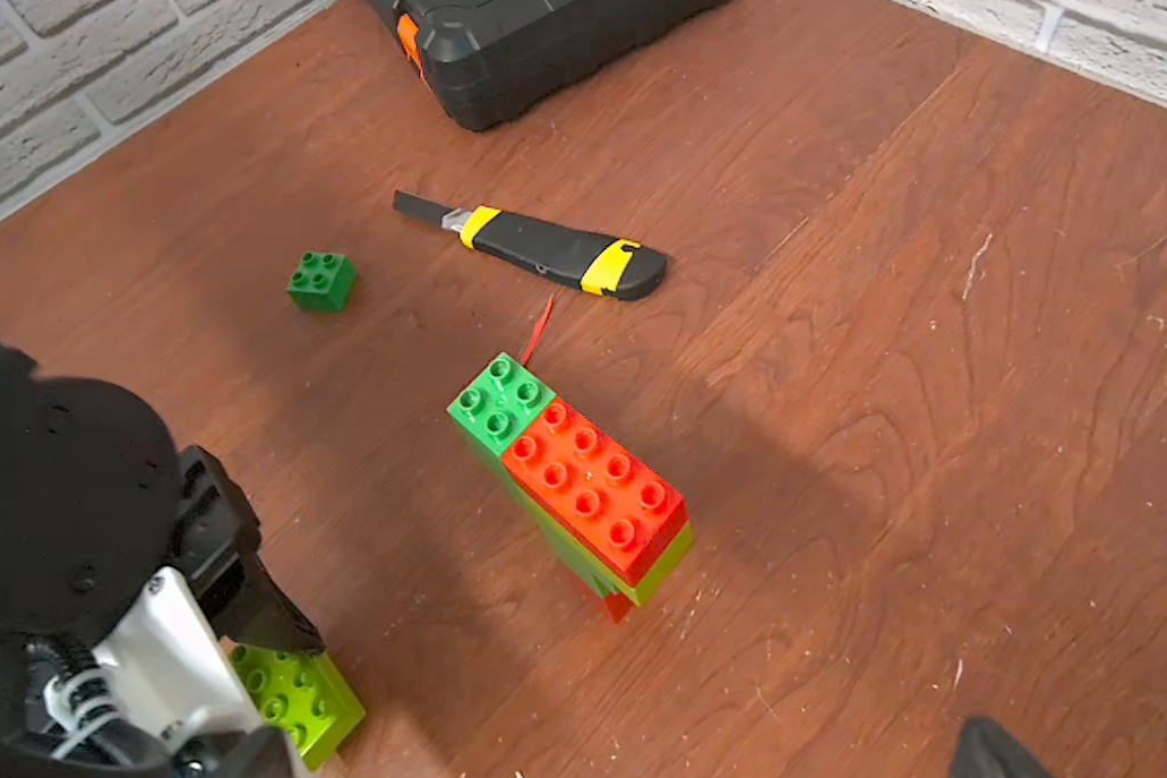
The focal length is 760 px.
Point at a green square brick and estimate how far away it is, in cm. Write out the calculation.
Position in the image: (500, 404)
Edges: (469, 437), (528, 372)
Size in pixels = √((528 − 469)² + (437 − 372)²) = 88 px
True size ≈ 3.2 cm
Depth = focal length × true size / size in pixels = 760 × 3.2 / 88 = 27.6 cm
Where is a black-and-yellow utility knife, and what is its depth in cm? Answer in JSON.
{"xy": [591, 263], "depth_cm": 47.4}
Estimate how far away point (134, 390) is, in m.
0.492
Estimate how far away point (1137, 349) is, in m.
0.409
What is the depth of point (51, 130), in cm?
67.2
